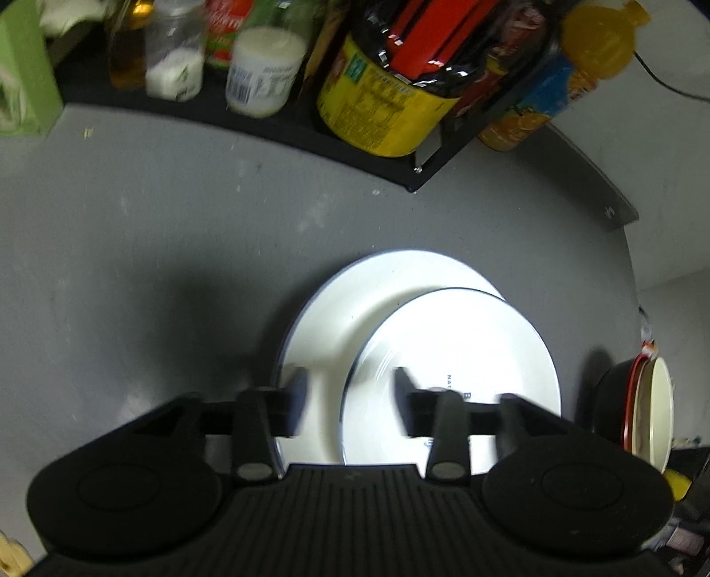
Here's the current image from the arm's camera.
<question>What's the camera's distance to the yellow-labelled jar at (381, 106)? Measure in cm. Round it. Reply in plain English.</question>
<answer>Close to 20 centimeters.</answer>
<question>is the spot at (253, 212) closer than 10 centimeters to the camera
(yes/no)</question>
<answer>No.</answer>
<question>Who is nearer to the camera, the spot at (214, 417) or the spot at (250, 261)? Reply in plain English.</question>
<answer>The spot at (214, 417) is the nearer one.</answer>
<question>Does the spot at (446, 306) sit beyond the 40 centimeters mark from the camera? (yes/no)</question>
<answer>No.</answer>
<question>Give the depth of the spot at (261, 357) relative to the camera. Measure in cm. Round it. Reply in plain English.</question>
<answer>Close to 20 centimeters.</answer>
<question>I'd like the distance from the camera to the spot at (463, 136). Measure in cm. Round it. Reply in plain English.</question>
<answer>It's roughly 21 centimeters from the lens.</answer>
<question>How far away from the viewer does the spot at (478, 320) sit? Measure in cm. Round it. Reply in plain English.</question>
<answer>21 centimeters, roughly.</answer>
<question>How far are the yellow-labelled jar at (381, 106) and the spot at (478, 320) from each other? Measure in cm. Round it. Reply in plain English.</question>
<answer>Roughly 16 centimeters in a straight line.</answer>
